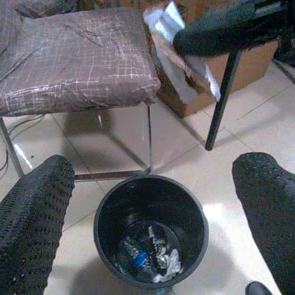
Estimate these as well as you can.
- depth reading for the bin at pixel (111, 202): 24 in
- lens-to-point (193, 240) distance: 25 in
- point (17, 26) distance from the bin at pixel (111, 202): 23 in
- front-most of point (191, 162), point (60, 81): Point (60, 81)
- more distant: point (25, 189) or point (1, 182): Point (1, 182)
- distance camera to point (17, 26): 28 in
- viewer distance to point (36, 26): 29 in
